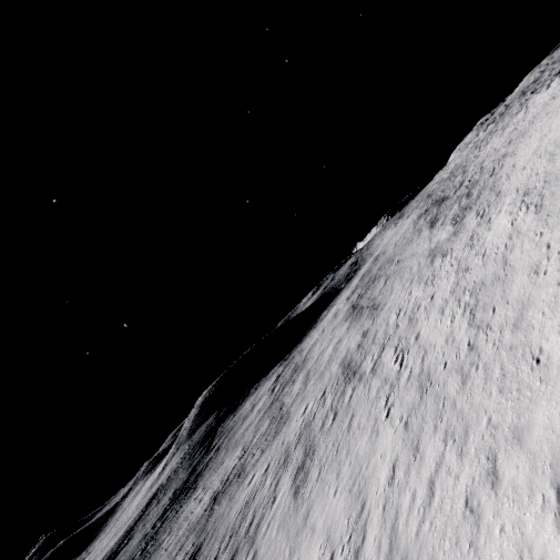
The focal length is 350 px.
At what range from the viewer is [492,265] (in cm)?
1581

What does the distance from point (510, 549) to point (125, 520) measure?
8898cm

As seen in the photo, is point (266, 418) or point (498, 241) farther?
point (266, 418)

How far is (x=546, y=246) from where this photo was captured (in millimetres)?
12118

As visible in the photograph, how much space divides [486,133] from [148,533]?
81417mm

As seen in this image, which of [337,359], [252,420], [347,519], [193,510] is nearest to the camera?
[347,519]

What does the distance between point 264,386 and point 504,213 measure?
183 feet

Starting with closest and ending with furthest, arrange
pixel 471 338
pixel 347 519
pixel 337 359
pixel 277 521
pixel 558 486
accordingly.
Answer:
pixel 558 486, pixel 471 338, pixel 347 519, pixel 277 521, pixel 337 359

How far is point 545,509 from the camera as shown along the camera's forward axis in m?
7.03

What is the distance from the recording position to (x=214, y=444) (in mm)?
63313

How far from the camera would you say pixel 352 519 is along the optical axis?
1527 centimetres

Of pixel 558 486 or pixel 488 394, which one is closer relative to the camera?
pixel 558 486

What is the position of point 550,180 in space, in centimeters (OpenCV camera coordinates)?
(1252, -460, 1508)

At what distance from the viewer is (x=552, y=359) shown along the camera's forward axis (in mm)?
8829

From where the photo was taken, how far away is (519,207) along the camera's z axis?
55.0ft

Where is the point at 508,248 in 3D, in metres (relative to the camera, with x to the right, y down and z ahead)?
(10.38, -1.41, 15.19)

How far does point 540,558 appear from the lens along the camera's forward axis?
263 inches

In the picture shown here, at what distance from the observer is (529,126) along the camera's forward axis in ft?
87.3

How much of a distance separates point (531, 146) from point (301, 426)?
1081 inches

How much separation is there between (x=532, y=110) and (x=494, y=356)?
3233 centimetres

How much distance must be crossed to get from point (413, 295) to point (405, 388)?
10123 mm

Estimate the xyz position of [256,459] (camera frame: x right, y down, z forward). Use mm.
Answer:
(-2029, 17485, 36723)

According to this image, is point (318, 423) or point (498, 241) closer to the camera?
point (498, 241)
